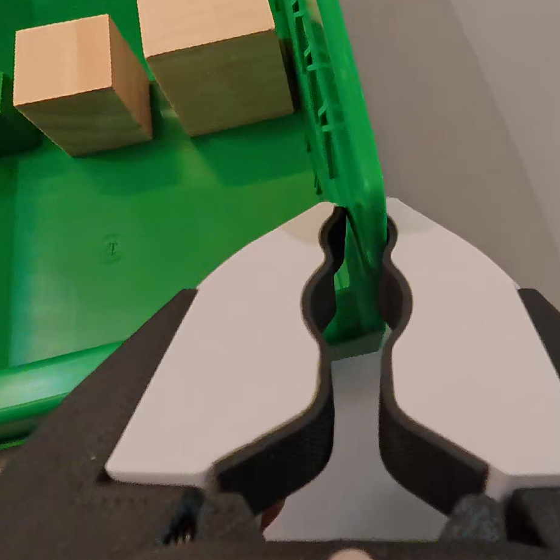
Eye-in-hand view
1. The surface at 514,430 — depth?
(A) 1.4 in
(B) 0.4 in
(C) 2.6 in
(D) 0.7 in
C
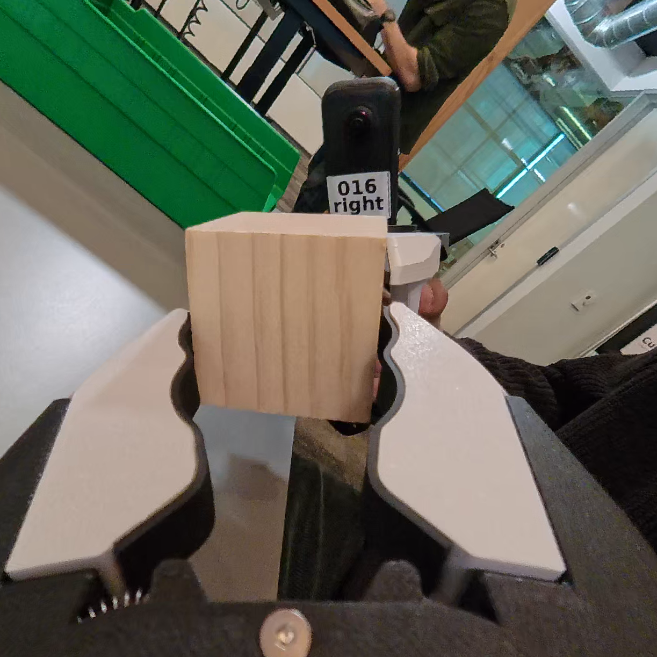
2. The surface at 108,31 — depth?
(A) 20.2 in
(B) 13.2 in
B
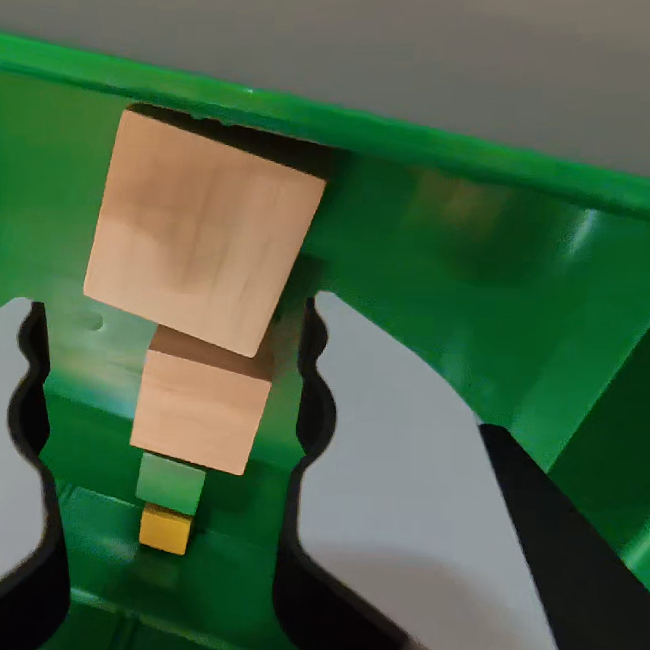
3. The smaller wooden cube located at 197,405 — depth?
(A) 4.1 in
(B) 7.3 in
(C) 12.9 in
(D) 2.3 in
B
